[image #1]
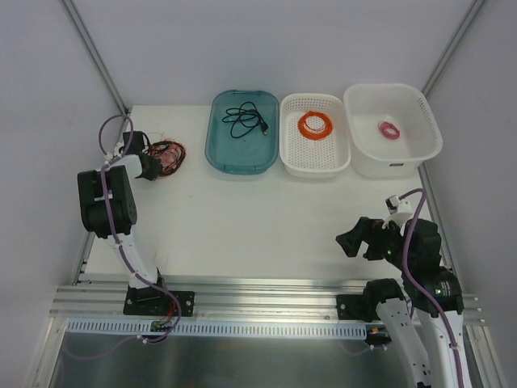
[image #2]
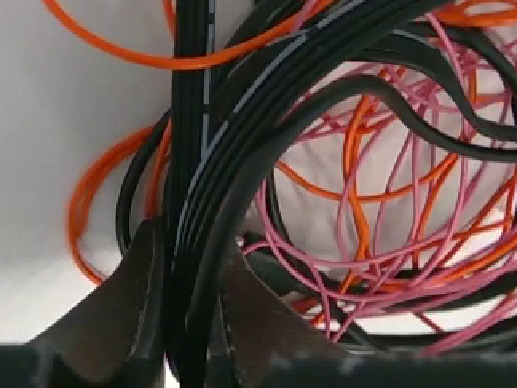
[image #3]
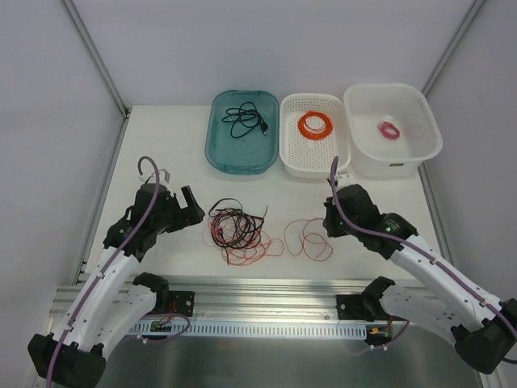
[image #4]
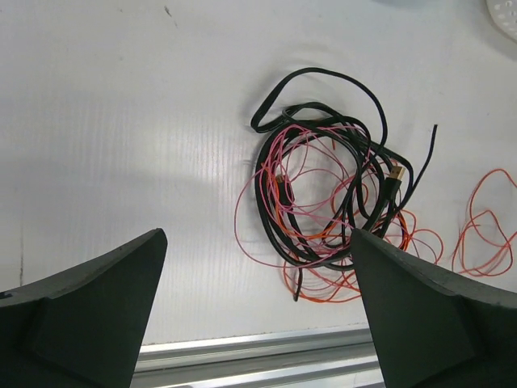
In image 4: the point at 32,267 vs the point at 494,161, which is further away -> The point at 494,161 is the more distant one.
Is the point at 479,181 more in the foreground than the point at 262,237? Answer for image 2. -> no
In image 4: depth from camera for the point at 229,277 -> The camera is 28.9cm from the point at 229,277.
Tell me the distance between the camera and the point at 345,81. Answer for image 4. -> Roughly 30.6cm from the viewpoint.
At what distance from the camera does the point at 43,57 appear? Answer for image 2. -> The depth is 12.3cm.
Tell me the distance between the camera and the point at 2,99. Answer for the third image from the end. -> Close to 12.2cm.
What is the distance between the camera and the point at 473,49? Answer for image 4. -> Close to 36.2cm.
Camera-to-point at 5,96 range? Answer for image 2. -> It's about 12.3cm away.
